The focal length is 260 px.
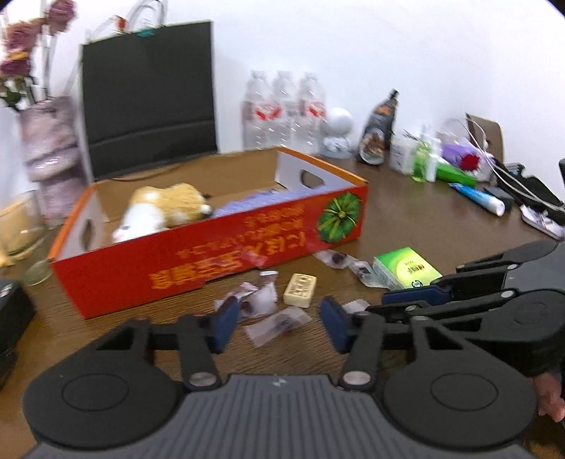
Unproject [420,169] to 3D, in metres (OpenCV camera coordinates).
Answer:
(0.309, -0.151, 0.515)

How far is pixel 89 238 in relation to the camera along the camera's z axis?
0.886ft

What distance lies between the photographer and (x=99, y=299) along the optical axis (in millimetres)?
195

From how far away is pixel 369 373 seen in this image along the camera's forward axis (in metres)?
0.062

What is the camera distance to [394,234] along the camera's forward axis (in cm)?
32.6

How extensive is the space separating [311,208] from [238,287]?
4.09 inches

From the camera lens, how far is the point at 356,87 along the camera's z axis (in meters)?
0.653

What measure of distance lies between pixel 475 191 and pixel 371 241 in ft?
1.070

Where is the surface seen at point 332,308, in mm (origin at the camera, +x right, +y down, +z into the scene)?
(24, 33, 120)

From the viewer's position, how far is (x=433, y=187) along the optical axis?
0.492 m

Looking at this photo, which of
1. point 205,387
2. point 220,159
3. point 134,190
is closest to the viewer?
point 205,387

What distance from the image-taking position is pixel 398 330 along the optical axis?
0.090 metres

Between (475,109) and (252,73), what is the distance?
1.082 m

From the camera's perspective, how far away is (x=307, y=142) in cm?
65.5

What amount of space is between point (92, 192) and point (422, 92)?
100.0 centimetres

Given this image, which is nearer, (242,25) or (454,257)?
(454,257)

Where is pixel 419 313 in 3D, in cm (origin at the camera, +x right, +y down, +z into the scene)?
(8.1, 4.4, 13.6)

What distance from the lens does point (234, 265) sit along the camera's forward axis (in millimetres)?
248

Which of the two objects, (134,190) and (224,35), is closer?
(134,190)

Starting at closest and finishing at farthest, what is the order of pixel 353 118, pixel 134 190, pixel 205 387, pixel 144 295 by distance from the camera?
pixel 205 387 < pixel 144 295 < pixel 134 190 < pixel 353 118

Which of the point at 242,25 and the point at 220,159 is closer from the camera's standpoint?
the point at 220,159

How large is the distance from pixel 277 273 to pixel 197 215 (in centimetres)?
14.7

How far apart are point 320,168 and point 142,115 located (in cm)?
32.7
